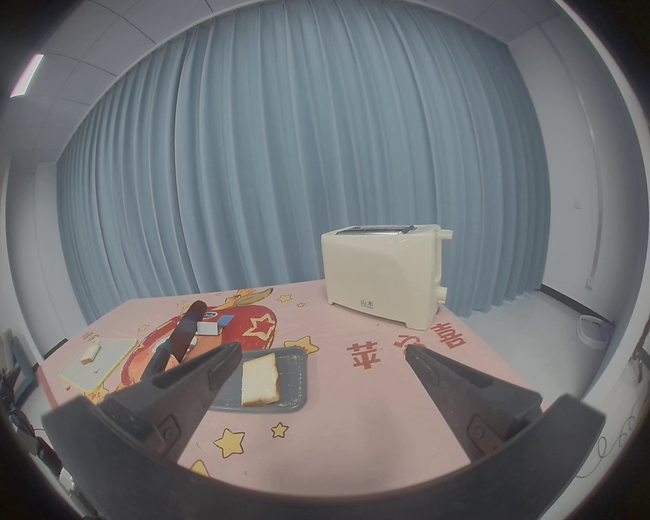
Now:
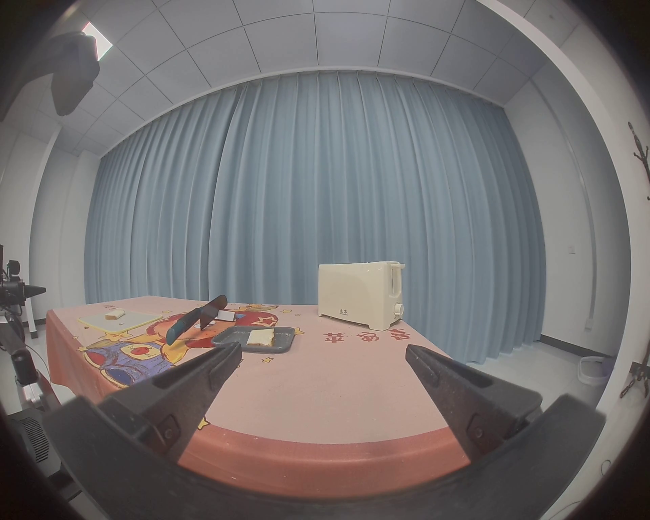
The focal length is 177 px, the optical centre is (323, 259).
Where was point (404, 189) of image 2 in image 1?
[404, 123]
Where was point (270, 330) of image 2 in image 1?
[270, 359]
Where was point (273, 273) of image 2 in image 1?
[260, 239]
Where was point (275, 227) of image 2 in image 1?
[253, 185]
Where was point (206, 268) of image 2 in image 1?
[184, 248]
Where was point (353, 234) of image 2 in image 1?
[349, 181]
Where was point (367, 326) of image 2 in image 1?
[402, 324]
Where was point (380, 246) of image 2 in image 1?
[382, 193]
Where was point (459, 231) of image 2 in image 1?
[467, 173]
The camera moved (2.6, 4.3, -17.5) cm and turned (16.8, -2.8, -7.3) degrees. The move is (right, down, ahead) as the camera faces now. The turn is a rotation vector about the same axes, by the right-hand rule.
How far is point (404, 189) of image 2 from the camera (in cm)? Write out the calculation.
Match in image 1: (404, 123)
Lens distortion: too large to triangulate
Depth ~ 119.0 cm
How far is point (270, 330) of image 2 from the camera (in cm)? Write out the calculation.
Match in image 1: (270, 359)
Lens distortion: too large to triangulate
Depth ~ 36.0 cm
